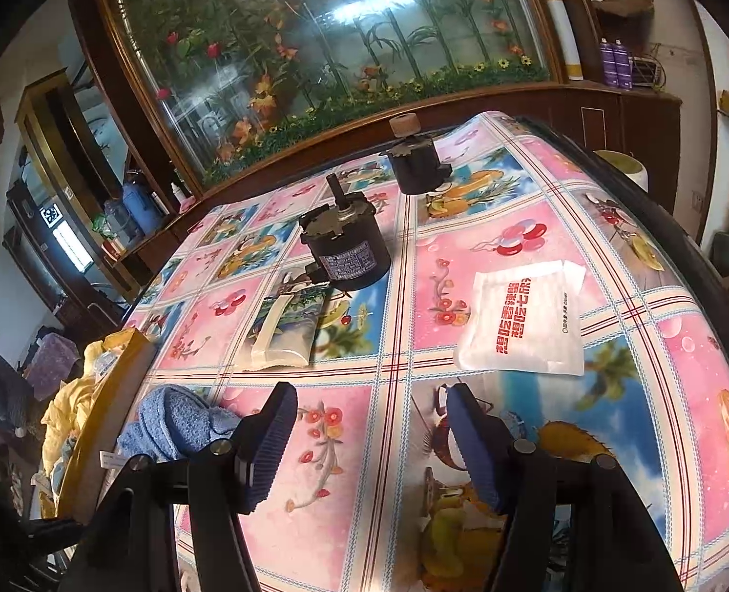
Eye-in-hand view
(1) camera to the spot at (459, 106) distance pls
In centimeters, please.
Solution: 97.1 cm
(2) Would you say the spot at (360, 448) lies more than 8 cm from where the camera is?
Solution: yes
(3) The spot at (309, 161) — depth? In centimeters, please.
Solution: 122.0 cm
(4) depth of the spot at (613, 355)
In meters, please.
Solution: 0.115 m
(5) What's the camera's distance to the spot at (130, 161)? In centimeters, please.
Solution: 146.8 cm
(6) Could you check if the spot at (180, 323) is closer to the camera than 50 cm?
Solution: yes
